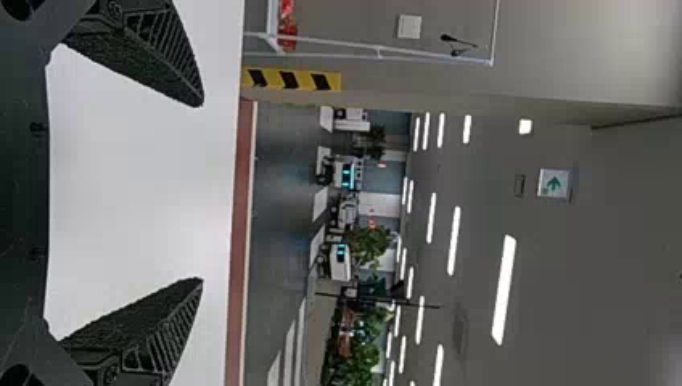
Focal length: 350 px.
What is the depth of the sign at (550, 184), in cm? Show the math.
True size: about 24.0 cm
Edges: (539, 184), (570, 184)
Size in pixels = 570 - 539 = 31 px
Distance = focal length * true size / size in pixels = 350 * 24.0 / 31 = 271.0 cm
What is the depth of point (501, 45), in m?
1.898
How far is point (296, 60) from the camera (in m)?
1.992
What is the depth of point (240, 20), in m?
0.501
